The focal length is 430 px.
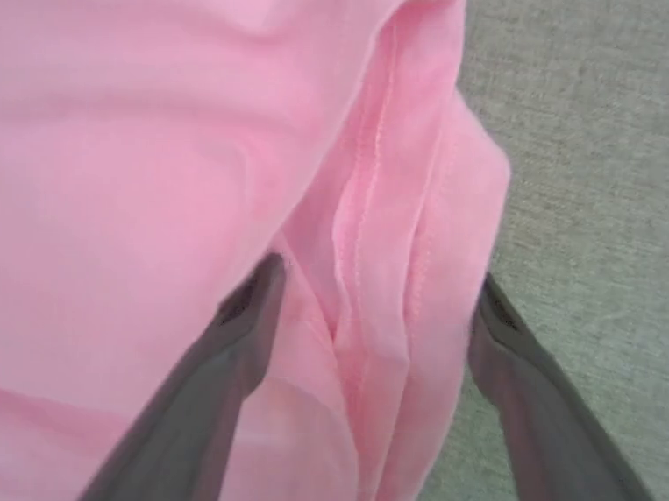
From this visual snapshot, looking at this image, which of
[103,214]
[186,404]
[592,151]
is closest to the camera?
[186,404]

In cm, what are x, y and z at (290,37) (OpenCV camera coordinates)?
(-1.1, -5.3, 10.5)

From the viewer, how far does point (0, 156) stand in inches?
4.78

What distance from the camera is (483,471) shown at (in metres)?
0.104

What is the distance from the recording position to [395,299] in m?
0.103

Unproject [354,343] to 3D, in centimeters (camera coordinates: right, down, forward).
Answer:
(0.5, 2.3, 10.8)

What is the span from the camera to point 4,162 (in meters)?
0.121

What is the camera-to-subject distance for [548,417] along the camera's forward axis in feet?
0.219

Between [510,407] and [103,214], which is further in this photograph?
[103,214]

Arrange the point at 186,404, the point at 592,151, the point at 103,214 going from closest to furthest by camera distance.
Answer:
the point at 186,404
the point at 592,151
the point at 103,214

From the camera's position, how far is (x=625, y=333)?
0.317 feet

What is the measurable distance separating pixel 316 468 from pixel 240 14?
117 millimetres

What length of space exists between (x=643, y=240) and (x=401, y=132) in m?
0.061

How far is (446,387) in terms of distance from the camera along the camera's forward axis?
10.3cm

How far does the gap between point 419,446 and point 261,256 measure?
6.0cm

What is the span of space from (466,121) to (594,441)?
0.069 metres

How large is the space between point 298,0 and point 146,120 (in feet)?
0.164

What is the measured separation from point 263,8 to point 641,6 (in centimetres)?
9.0

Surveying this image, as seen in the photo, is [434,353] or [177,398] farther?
[434,353]

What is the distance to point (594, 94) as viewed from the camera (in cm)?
9.6

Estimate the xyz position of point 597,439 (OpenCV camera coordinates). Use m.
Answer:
(0.038, 0.027, 0.062)

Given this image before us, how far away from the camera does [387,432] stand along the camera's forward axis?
10.8 cm

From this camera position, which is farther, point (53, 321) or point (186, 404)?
point (53, 321)
